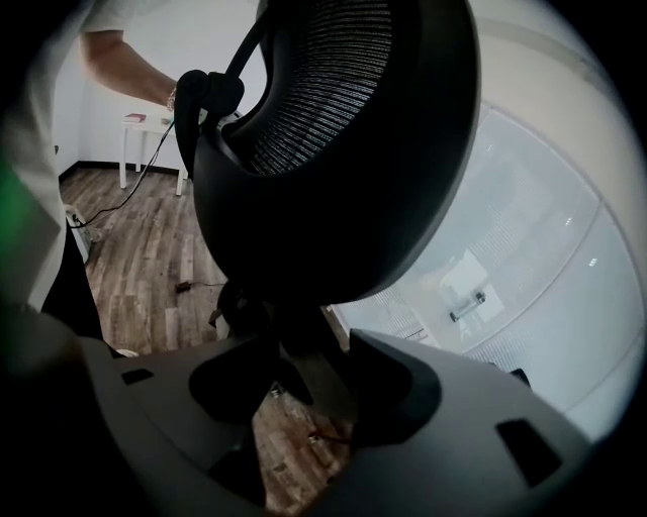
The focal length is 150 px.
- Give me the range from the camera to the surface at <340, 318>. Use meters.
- 1.461 m
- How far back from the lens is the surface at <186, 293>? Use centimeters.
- 86.6 cm
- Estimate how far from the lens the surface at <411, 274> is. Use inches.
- 41.0 in
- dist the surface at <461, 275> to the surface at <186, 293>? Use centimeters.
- 189.1 cm
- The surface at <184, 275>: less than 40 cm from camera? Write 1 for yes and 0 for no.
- 0
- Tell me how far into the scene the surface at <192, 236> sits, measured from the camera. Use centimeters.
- 119.8 cm
